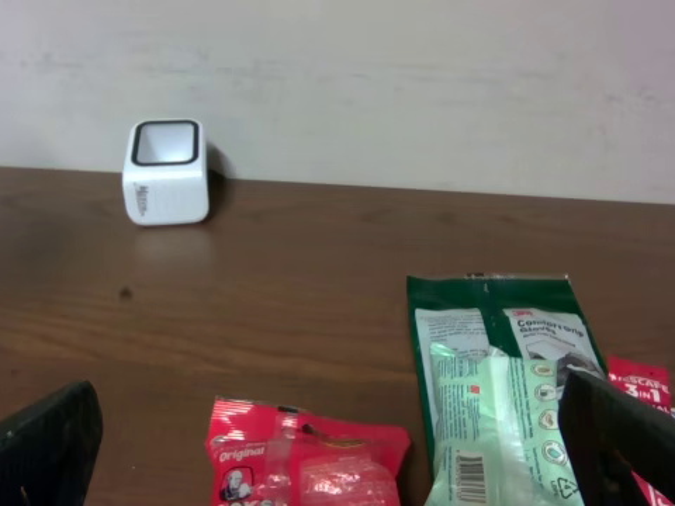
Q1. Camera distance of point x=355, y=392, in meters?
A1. 0.316 meters

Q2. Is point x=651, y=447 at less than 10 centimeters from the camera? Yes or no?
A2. yes

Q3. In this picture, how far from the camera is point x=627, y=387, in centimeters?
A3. 27.5 centimeters

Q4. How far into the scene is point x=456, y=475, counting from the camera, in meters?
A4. 0.234 meters

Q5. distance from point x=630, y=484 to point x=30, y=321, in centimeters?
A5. 41.1 centimeters

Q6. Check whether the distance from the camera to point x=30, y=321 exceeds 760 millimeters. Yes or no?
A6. no

